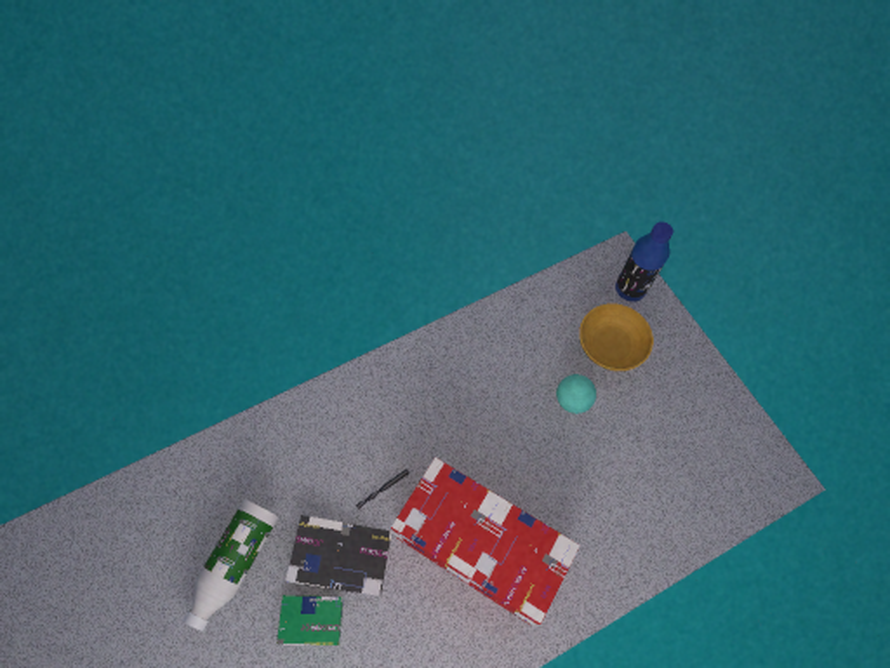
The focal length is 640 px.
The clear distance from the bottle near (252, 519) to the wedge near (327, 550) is 1.2 inches.
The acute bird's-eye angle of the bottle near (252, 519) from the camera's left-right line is 65 degrees.
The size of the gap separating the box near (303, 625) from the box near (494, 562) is 4.2 inches.
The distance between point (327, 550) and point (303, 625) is 3.9 inches.
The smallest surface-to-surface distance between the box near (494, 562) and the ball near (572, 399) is 7.2 inches.
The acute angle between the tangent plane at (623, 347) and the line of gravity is 88 degrees.
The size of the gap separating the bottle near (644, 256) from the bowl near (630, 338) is 1.2 inches.
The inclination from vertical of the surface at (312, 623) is 90 degrees.
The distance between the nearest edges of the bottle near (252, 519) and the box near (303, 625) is 2.3 inches.
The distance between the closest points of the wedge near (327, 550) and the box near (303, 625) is 0.3 inches.
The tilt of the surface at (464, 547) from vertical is 90 degrees.
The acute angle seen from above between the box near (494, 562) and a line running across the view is 32 degrees.
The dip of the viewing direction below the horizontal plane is 65 degrees.
